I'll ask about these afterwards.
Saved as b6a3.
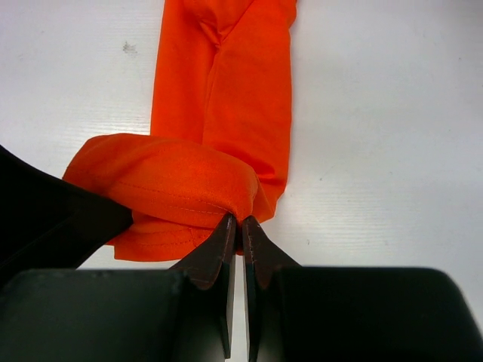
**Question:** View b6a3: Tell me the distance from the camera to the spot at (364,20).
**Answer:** 346 millimeters

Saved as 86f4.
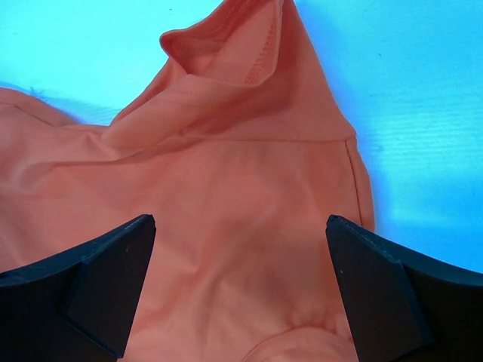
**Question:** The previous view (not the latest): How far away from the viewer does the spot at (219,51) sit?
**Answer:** 321 millimeters

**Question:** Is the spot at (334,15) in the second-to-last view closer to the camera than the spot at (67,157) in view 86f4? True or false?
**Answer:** false

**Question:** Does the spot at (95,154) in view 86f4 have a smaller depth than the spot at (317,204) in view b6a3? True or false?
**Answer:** true

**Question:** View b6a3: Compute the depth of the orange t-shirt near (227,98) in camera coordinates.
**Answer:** 312 millimeters

